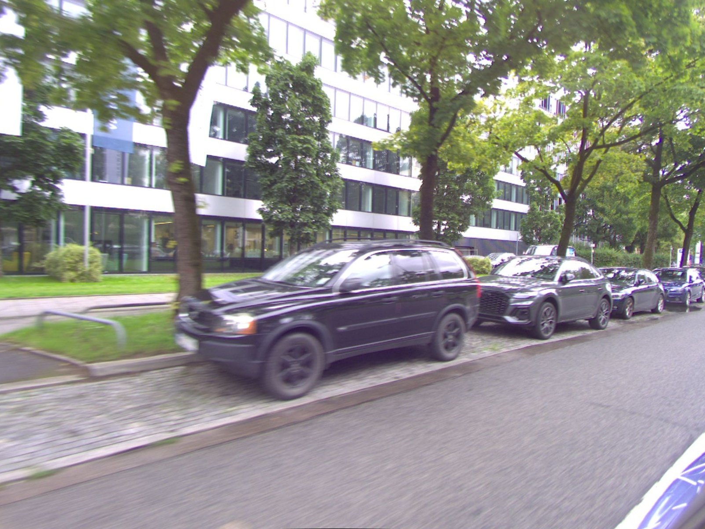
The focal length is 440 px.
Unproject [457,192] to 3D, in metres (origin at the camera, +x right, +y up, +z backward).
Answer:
(7.51, 4.98, -31.47)

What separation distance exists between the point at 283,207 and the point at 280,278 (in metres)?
16.8

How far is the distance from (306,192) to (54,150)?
41.7 ft

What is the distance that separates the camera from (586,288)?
32.2 ft

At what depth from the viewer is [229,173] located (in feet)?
85.6

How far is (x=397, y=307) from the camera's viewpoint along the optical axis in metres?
5.77

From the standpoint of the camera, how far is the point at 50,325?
6.39 meters

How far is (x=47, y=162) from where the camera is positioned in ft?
51.2

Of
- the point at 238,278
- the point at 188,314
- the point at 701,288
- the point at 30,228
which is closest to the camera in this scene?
the point at 188,314

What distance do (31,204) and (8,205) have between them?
1.31 metres

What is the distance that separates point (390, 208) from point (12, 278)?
28.3m

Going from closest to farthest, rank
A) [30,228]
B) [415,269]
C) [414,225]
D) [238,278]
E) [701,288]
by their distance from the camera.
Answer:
1. [238,278]
2. [415,269]
3. [701,288]
4. [30,228]
5. [414,225]

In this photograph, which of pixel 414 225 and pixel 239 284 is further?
pixel 414 225

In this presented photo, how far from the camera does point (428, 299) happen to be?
6221 millimetres

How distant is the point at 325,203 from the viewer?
23.9 metres

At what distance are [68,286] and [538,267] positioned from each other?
12.9m

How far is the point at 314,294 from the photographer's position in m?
5.03

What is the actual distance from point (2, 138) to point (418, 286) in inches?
743

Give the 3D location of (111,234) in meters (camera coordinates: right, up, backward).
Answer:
(-14.35, 1.73, -25.55)

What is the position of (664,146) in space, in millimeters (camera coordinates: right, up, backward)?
(15725, 5711, -22464)

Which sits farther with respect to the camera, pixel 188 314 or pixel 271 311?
pixel 188 314

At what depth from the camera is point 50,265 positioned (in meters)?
17.4

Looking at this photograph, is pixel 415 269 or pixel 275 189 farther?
pixel 275 189
